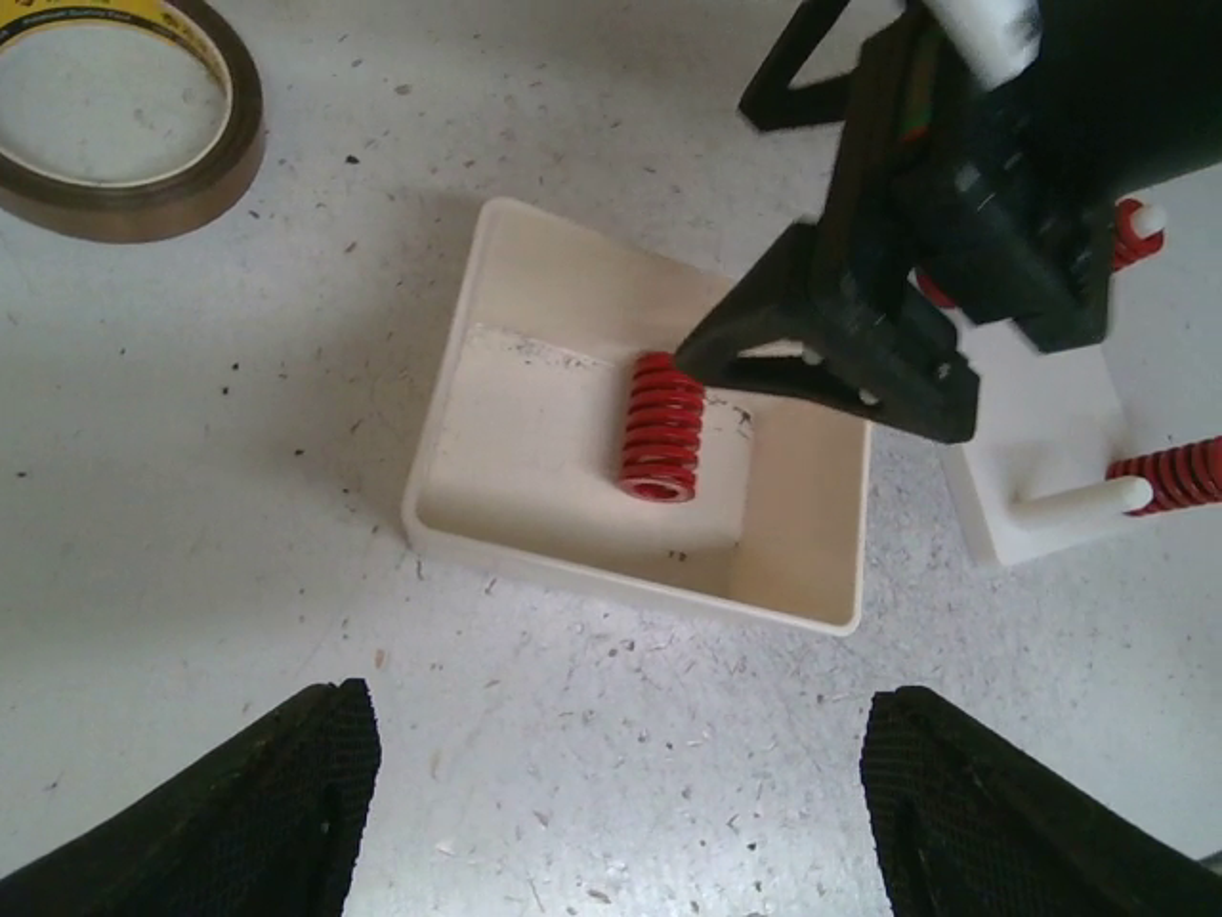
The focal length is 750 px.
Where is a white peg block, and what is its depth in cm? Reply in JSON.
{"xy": [1041, 430], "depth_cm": 36.8}
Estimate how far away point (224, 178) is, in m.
0.26
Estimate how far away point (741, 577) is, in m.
0.30
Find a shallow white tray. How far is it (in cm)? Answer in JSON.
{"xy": [501, 512], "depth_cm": 27.7}
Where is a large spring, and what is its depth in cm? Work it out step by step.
Pixel: (659, 425)
Opposite edges: (654, 501), (671, 353)
Apparent size = sqrt((671 - 654)**2 + (501 - 353)**2) = 149 px
Physical size ~ 5.7 cm
Depth = focal length * physical size / apparent size = 750 * 5.7 / 149 = 28.7 cm
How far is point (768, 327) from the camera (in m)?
0.17
